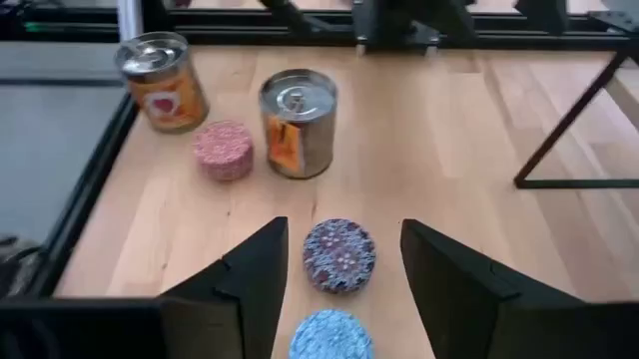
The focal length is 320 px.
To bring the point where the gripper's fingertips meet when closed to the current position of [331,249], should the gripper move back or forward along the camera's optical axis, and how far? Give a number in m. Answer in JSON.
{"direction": "forward", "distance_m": 0.162}

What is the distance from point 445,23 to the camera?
11.54 inches

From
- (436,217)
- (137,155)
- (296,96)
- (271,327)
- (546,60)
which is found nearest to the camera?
(271,327)

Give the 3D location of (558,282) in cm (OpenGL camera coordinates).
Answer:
(22.2, -9.5, -29.6)

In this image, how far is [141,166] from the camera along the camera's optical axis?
0.37 meters

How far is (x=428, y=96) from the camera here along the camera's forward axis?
0.44 meters

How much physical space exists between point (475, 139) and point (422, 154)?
74 mm

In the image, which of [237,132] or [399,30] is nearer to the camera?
[237,132]

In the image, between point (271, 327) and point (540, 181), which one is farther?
point (540, 181)

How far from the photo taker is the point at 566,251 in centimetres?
31.3

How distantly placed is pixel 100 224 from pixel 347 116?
0.993 feet

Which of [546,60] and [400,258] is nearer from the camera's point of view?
[400,258]

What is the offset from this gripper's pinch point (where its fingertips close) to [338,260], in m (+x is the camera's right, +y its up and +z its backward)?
(0.007, -0.048, -0.156)

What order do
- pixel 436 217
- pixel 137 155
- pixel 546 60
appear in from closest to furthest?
pixel 436 217
pixel 137 155
pixel 546 60

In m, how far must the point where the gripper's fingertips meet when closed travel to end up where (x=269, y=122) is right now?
0.21

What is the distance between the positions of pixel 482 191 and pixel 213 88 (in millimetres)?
365

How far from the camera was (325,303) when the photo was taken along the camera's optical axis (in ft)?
0.93

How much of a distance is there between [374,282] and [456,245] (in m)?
0.23

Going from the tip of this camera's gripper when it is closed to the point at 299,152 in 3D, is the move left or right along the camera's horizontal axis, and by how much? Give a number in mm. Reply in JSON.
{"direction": "left", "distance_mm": 28}

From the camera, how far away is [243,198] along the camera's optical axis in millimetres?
345

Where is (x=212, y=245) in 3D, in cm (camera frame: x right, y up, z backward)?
(-10.2, -6.4, -31.4)

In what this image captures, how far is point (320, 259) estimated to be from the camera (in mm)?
266

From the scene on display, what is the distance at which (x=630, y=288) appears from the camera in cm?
29.3

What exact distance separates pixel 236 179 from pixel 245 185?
0.044ft

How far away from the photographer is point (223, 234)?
32.1 cm

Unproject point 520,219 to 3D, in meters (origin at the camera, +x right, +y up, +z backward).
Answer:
(0.210, -0.042, -0.334)

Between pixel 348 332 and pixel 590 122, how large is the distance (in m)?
0.42
